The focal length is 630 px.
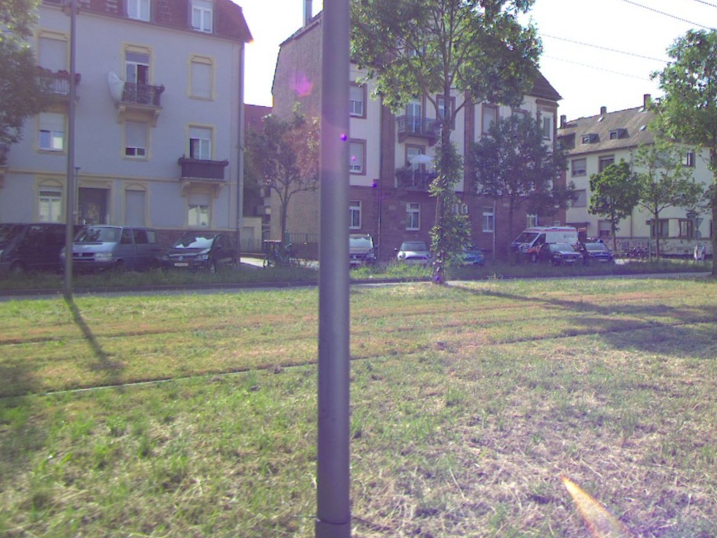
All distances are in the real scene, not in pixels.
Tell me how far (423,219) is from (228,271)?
2082cm

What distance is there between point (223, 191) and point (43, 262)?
1355 cm

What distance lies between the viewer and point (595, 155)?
6139 cm

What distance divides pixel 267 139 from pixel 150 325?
17732 millimetres

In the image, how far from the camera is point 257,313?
10530 mm

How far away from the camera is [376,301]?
1252 cm

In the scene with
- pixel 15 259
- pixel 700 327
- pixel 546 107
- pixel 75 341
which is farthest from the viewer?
pixel 546 107

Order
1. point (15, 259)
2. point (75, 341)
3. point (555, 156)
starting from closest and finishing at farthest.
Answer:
point (75, 341) → point (15, 259) → point (555, 156)

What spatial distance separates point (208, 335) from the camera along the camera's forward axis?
822 cm

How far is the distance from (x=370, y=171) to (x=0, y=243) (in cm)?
2259

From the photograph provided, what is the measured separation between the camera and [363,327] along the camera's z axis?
8961 millimetres

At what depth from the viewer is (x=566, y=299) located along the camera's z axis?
40.2 ft

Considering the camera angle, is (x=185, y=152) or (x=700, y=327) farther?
(x=185, y=152)

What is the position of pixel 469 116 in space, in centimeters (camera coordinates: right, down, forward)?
(772, -1016, 4251)

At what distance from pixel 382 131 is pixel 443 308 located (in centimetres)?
2964

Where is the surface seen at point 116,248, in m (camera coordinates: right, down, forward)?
(-8.22, -0.68, 22.13)

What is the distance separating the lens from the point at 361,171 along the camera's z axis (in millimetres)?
39157

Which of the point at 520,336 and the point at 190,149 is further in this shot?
the point at 190,149

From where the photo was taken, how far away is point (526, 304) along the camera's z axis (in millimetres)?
11451

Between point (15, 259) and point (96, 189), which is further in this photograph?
point (96, 189)

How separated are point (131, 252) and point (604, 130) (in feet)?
173

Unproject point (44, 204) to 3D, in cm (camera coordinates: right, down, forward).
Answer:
(-1500, -303, 3127)

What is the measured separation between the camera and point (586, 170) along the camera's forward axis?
205ft
